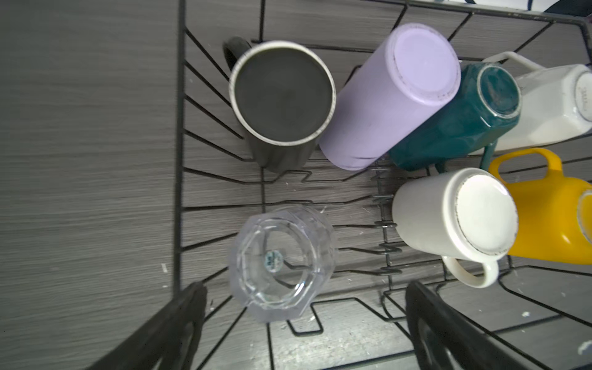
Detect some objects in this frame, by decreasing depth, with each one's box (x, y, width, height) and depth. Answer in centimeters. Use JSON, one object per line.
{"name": "white mug", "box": [392, 168, 126, 120], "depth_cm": 18.6}
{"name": "teal mug", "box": [389, 62, 133, 109], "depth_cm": 17.0}
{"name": "black mug", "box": [223, 37, 113, 136], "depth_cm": 15.6}
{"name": "purple cup", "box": [319, 23, 142, 148], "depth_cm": 13.9}
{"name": "black wire dish rack", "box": [149, 0, 443, 369], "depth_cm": 7.7}

